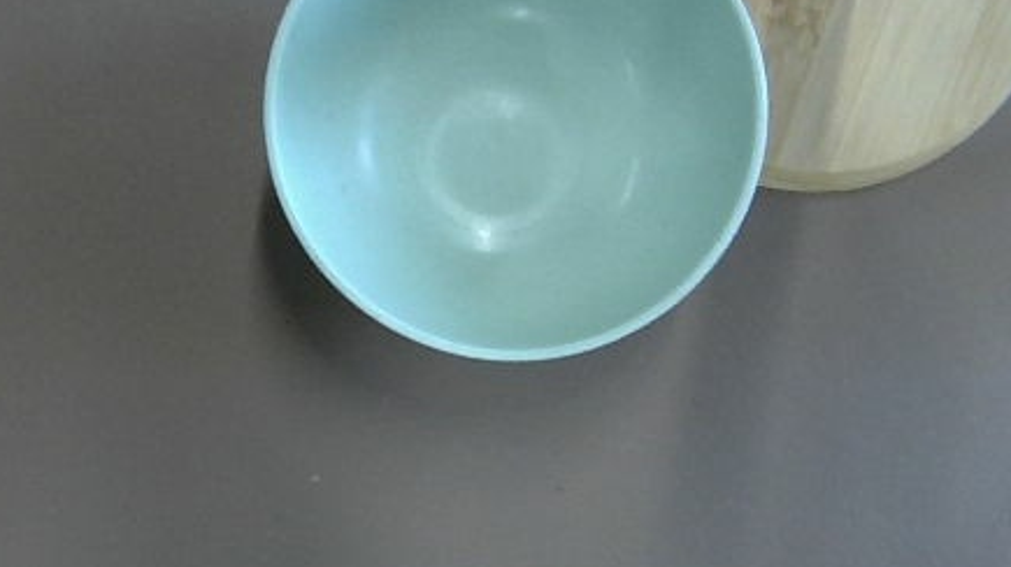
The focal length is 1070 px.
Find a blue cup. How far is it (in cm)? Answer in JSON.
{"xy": [517, 80], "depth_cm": 33.3}
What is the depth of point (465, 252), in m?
0.331
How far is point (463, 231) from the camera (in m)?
0.333
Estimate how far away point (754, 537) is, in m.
0.342
